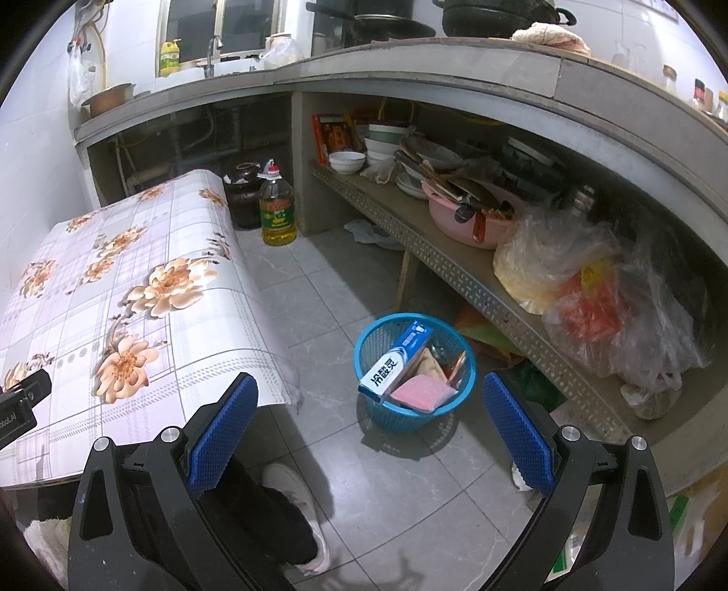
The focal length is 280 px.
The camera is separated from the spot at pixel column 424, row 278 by 1046 millimetres.
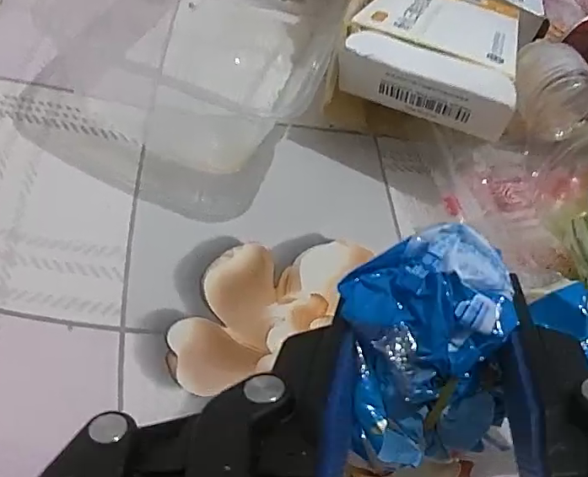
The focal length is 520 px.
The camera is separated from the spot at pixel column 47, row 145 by 185 millimetres.
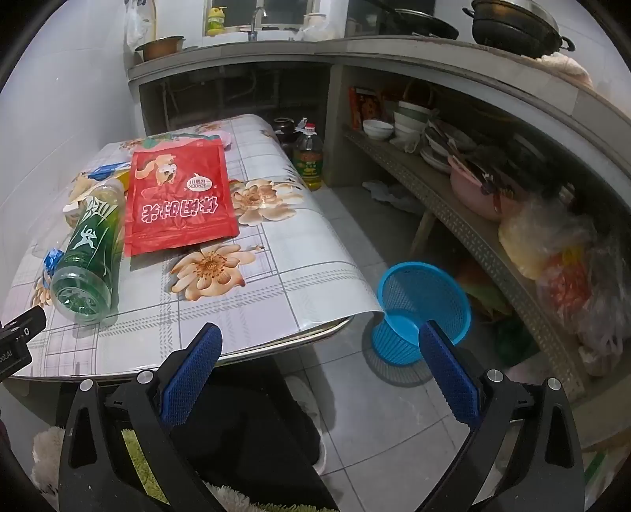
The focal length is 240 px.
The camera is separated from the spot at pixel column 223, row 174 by 284 millimetres.
